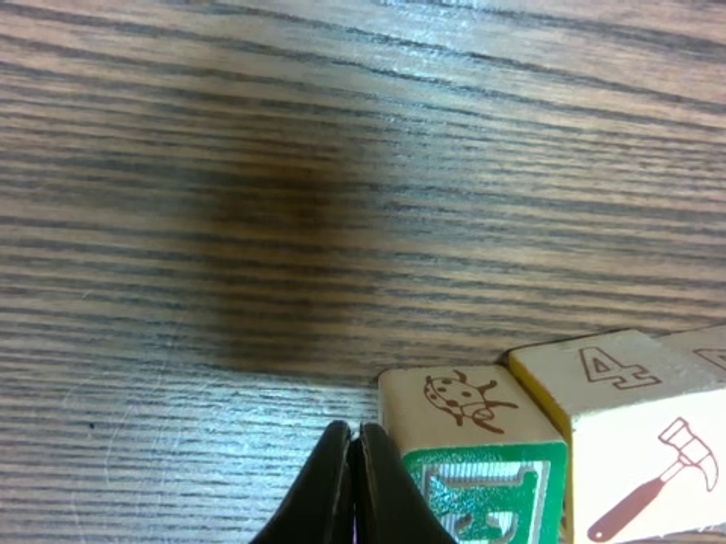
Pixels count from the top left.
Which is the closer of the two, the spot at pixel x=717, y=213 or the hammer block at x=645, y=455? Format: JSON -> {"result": "hammer block at x=645, y=455"}
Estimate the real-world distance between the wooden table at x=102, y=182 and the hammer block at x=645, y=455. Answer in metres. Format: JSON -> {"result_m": 0.113}
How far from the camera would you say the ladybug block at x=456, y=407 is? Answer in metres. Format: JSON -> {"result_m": 0.096}
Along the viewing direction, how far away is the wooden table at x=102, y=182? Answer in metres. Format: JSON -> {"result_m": 0.095}
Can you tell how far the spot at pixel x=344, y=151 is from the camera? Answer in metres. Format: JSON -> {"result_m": 0.098}
